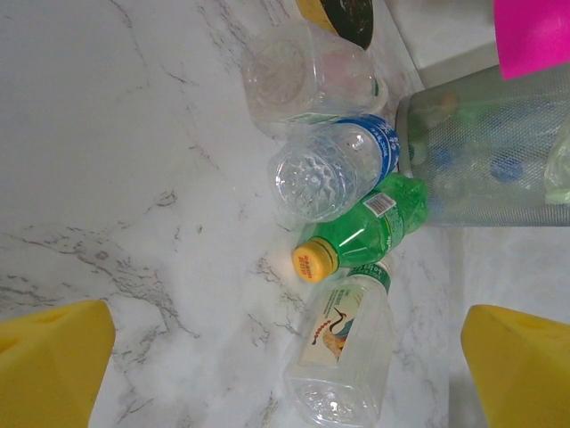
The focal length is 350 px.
Operator: Is the statement 'the green bottle located at (x=365, y=230) is to the right of the gripper, as the camera sees it' true or false?
Options: true | false
Robot: true
Operator: After a horizontal flip of this photo, the green bottle located at (x=365, y=230) would be on which side of the gripper: right or left?
Options: right | left
Robot: left
